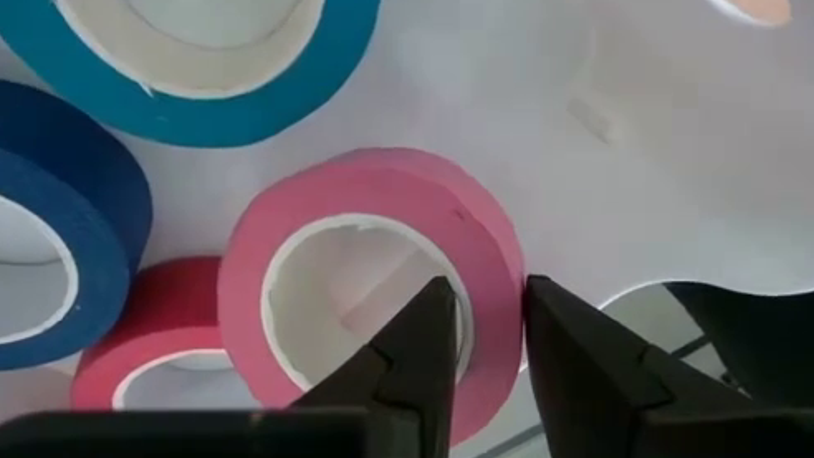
- Estimate the left/right move needed to align the gripper with the lighter blue roll near (169, 12). Report lengths in cm.
- left by 6.6 cm
- How much farther forward along the gripper's axis is the dark blue roll near (4, 243) than the fingertips (cm)?
- 1.5 cm
- Is 8 cm more than the distance from the fingertips to the pink tape roll near (376, 286)? Reply YES or NO.
- YES
